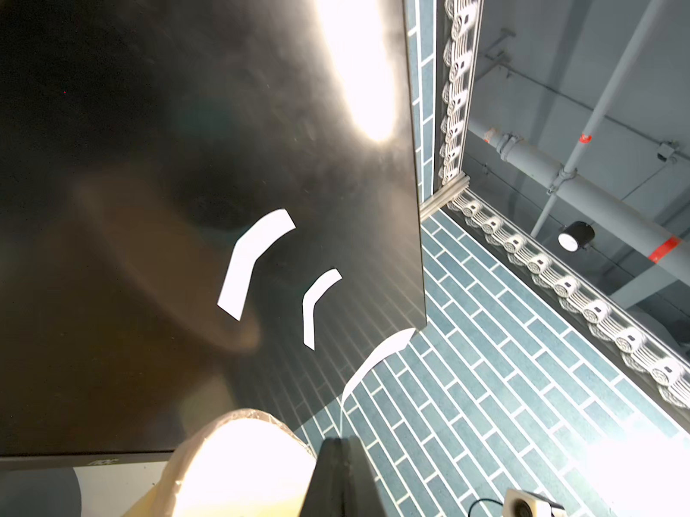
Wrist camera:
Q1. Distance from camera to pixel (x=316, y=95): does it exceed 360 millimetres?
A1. no

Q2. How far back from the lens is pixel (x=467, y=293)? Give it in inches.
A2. Roughly 30.4 inches.

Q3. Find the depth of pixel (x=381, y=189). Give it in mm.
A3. Pixel (x=381, y=189) sits about 221 millimetres away.

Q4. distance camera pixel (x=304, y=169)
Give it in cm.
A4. Close to 17.5 centimetres.

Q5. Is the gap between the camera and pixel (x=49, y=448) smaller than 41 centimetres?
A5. yes

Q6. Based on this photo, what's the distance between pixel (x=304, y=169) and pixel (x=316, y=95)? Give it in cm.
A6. Straight line: 3.8 centimetres.

